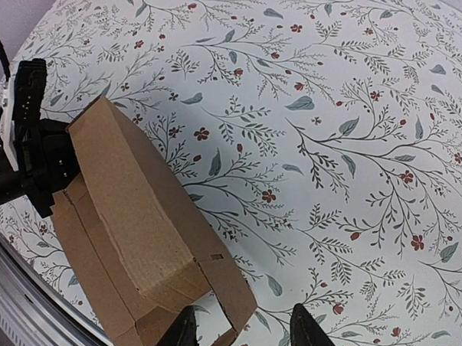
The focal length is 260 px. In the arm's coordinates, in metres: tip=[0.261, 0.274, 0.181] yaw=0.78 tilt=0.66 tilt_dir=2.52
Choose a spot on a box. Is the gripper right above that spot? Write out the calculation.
Box: at (145, 254)
Spot straight below the gripper: (263, 269)
Gap right in the image ≈ -0.072 m
Gap up in the image ≈ 0.021 m
Image right, in the arm's axes = (cos(yaw), sin(yaw)) = (cos(0.78), sin(0.78)) = (0.711, 0.703)
Image up, in the arm's axes = (-sin(yaw), cos(yaw)) = (-0.703, 0.711)
Move = gap right * image right + gap up * image up = -0.072 * (0.711, 0.703) + 0.021 * (-0.703, 0.711) = (-0.066, -0.036) m
Goal = tip + move = (0.261, 0.274) + (-0.066, -0.036) = (0.195, 0.238) m
Distance to move = sqrt((-0.066)^2 + (-0.036)^2) = 0.075 m
Lined up (within 0.02 m)? 0.075 >= 0.02, so no
